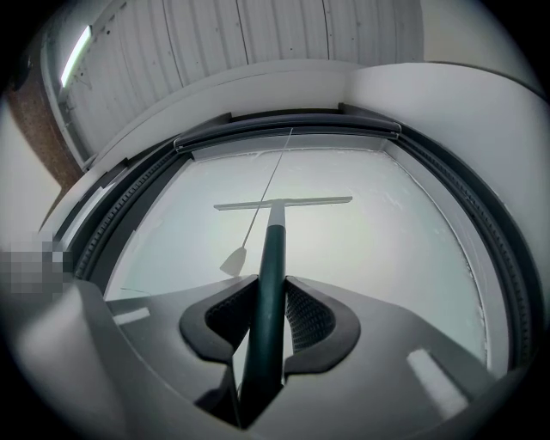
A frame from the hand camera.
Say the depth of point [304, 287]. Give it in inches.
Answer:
approx. 3.3 in
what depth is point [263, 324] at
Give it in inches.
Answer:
approx. 2.9 in
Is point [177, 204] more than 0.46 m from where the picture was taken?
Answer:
no
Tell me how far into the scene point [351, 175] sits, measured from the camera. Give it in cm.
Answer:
approx. 28.7 cm
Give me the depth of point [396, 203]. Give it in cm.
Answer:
approx. 21.6 cm
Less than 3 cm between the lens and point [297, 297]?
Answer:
no
